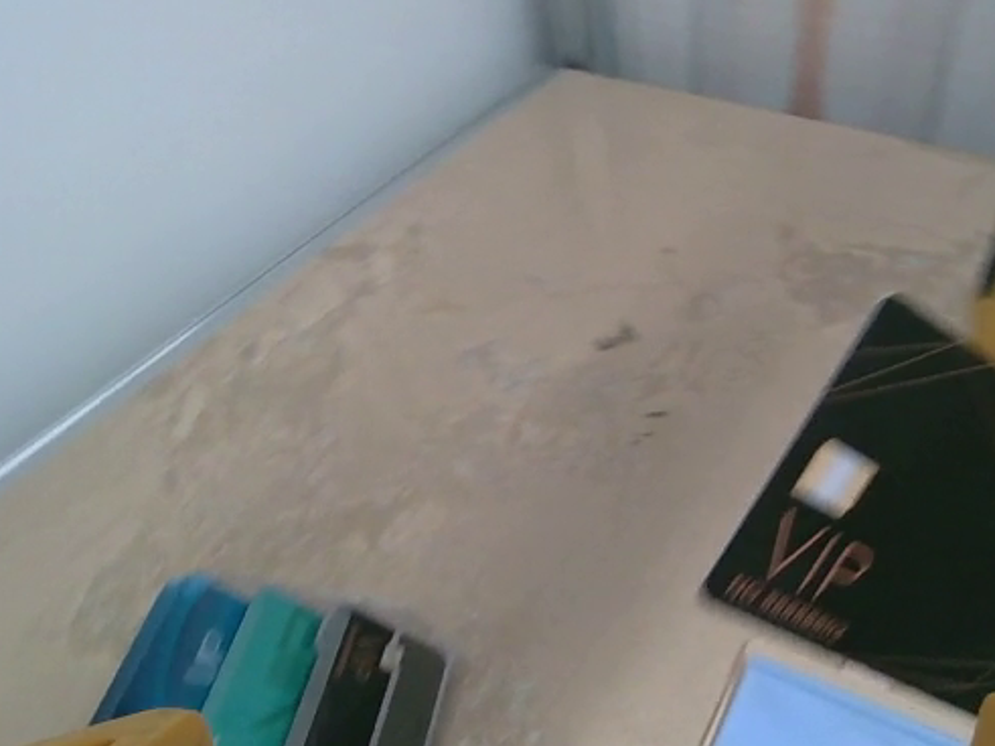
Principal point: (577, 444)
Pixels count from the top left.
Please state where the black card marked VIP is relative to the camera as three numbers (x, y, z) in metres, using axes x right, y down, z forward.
[0.058, 0.013, 0.128]
